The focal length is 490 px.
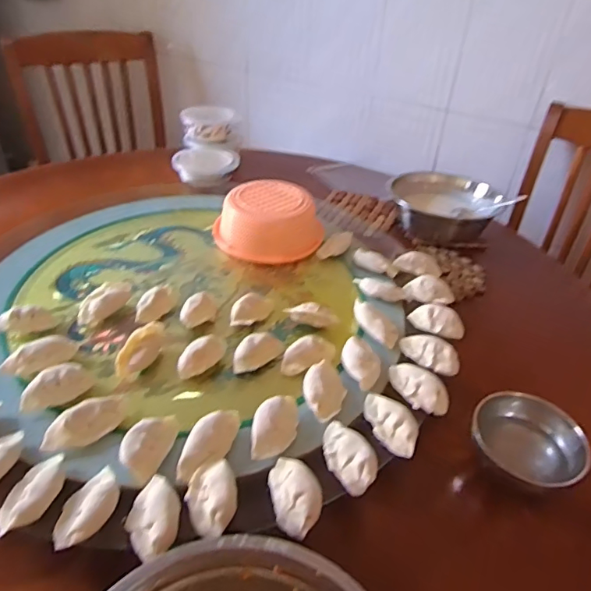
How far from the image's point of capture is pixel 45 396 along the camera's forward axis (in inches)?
19.33

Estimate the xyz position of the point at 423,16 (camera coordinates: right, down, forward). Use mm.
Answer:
(302, -656, 1150)

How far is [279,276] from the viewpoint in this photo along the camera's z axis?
27.59 inches

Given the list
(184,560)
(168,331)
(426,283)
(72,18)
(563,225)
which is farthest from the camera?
(72,18)

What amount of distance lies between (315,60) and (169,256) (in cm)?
85.5

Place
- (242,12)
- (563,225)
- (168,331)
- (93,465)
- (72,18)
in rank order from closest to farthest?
(93,465) → (168,331) → (563,225) → (242,12) → (72,18)

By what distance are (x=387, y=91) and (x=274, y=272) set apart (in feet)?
2.63

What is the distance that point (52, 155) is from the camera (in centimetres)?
145.7

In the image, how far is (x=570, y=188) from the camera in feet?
3.73

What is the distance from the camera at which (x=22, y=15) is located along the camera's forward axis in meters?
1.53

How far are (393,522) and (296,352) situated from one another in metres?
0.20

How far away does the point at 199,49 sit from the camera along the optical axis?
1.47 meters

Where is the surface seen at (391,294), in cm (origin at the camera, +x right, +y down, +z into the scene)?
(13.0, -0.2, 65.9)

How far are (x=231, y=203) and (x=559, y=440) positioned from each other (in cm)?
52.3

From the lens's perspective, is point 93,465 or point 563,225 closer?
point 93,465

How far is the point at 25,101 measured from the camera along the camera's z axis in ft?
4.49

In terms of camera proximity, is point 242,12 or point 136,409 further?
point 242,12

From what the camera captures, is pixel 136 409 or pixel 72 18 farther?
pixel 72 18

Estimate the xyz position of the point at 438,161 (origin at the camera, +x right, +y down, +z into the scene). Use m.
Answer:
(0.381, -0.356, 1.302)

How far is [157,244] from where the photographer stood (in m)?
0.75

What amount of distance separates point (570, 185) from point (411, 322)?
0.76 m

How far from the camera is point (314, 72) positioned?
52.46 inches

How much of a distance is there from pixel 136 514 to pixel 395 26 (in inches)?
47.62
